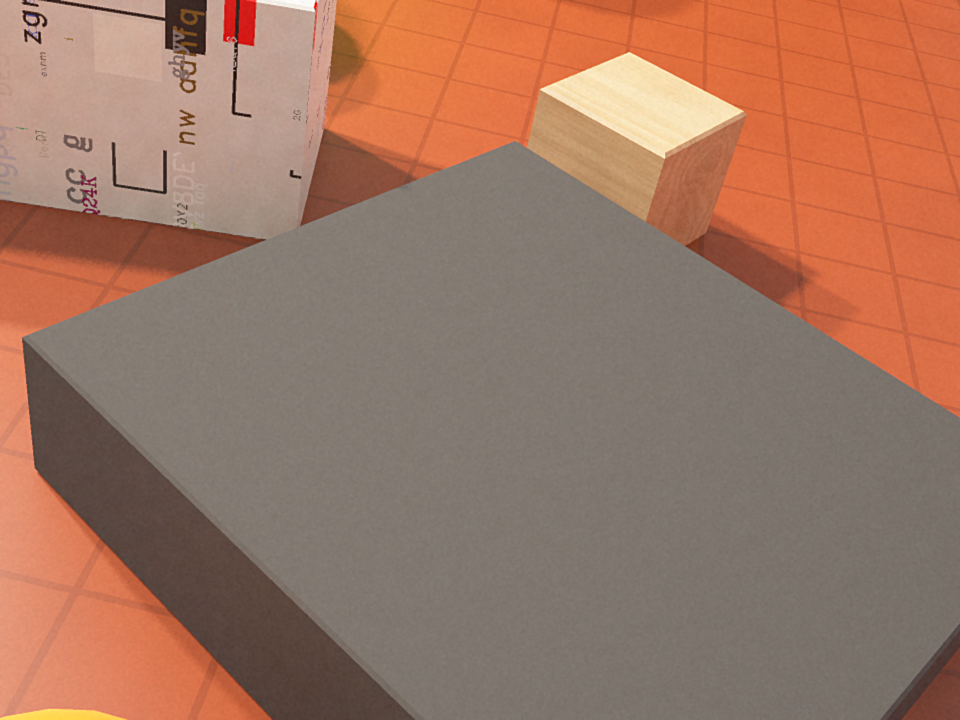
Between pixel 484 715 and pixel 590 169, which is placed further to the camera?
pixel 590 169

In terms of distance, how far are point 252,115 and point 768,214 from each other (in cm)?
18.5

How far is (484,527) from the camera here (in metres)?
0.23

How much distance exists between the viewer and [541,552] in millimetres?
226

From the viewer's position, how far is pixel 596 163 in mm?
356

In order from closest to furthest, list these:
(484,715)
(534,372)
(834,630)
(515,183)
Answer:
(484,715) < (834,630) < (534,372) < (515,183)

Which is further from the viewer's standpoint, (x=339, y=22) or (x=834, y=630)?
(x=339, y=22)

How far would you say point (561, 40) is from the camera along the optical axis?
0.49 m

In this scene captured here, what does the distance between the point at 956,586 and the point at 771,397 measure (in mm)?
58

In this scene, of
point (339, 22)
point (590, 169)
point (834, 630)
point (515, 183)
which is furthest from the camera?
point (339, 22)

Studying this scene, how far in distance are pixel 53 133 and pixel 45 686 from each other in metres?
0.17

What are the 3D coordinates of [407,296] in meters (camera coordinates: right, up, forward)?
(-0.017, 0.015, 0.279)

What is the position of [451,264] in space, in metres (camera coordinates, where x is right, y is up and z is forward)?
(-0.007, 0.023, 0.291)

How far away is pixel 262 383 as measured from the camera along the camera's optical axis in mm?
248

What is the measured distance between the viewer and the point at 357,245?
291 millimetres

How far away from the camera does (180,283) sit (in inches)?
10.56

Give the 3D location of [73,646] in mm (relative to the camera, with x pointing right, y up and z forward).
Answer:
(-81, -57, 240)

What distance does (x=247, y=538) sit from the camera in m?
0.22

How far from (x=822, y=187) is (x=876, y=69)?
12.2 cm

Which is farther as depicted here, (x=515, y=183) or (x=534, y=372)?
(x=515, y=183)

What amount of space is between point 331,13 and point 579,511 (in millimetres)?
199

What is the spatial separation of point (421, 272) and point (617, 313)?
48 millimetres

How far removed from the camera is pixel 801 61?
0.52m
